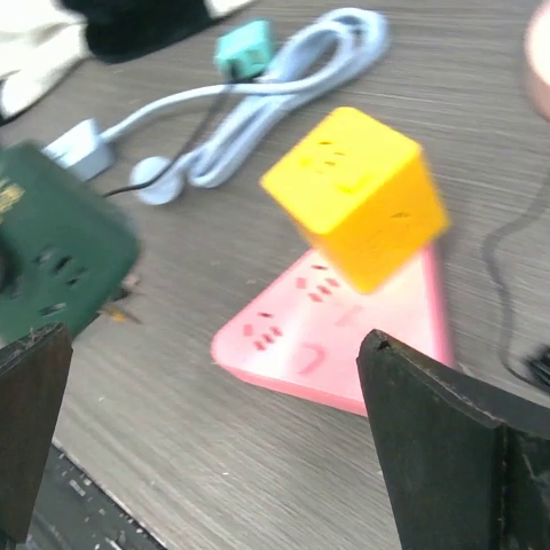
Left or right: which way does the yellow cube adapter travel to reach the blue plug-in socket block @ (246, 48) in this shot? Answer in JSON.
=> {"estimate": "left"}
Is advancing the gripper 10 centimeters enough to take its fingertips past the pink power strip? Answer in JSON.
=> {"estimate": true}
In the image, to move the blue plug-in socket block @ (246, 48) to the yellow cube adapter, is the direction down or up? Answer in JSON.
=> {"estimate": "down"}
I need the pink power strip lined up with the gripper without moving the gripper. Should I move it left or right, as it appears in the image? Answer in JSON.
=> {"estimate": "left"}
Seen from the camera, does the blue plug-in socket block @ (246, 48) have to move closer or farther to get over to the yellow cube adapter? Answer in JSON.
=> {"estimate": "closer"}
